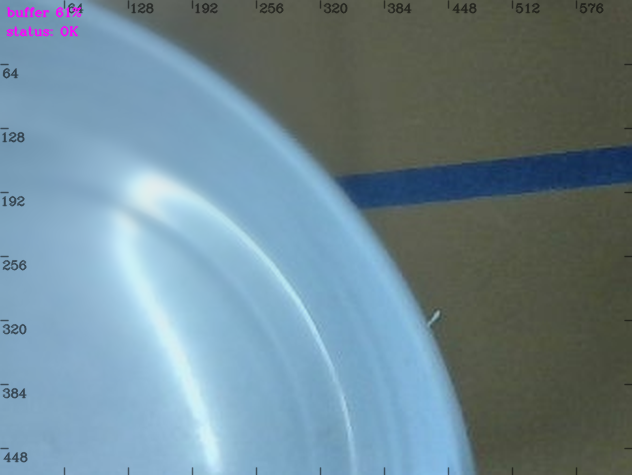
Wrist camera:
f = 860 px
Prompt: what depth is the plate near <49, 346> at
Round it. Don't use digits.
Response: Twenty-one centimetres.

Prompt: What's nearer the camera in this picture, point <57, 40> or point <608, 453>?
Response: Point <57, 40>.

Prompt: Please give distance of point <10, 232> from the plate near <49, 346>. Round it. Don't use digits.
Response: Three centimetres.

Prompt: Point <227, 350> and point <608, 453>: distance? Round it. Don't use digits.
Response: Eleven centimetres.

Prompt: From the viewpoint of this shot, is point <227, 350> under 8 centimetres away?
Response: No.

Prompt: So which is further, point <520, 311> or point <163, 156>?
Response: Point <520, 311>.

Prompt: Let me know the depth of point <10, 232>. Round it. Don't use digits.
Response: Twenty centimetres.

